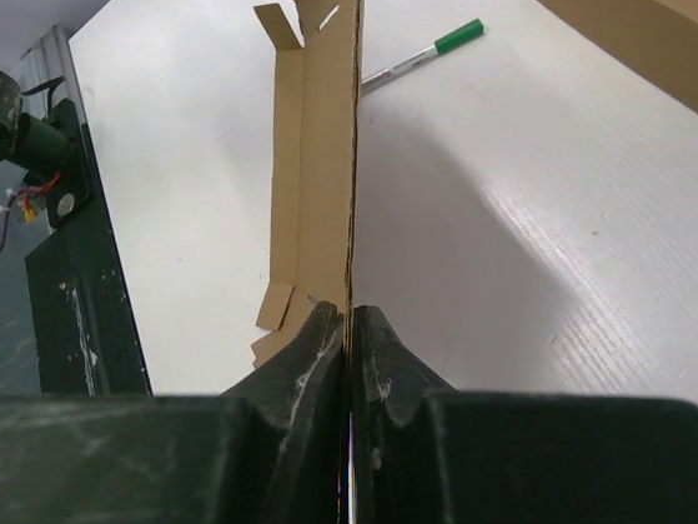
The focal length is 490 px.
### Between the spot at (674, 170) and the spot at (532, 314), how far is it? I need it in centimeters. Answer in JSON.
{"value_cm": 13.0}

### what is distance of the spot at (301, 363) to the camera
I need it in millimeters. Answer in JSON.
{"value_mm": 94}

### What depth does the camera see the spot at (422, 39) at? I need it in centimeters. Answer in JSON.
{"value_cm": 43.6}

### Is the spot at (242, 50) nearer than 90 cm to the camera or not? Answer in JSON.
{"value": true}

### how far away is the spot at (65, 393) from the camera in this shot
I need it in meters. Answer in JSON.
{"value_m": 0.499}

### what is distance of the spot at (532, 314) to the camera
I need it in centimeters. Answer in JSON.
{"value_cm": 32.4}

